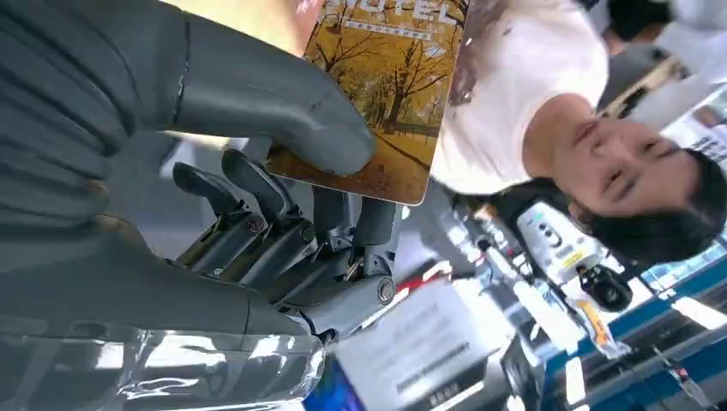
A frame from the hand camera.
Depth check: which is nearer the camera, the surface at <688, 187> or the surface at <544, 122>?
Answer:
surface at <688, 187>
Depth check: which is nearer the camera, the surface at <630, 197> or the surface at <573, 237>?
Answer:
surface at <630, 197>
the camera and the surface at <611, 235> less than 200 millimetres apart?
Answer:
nope
what depth is the surface at <650, 175> at
(in millimeters)
Answer:
482
I want to know how far the surface at <621, 134> is from the camera. (in millimeters)
Answer:
518
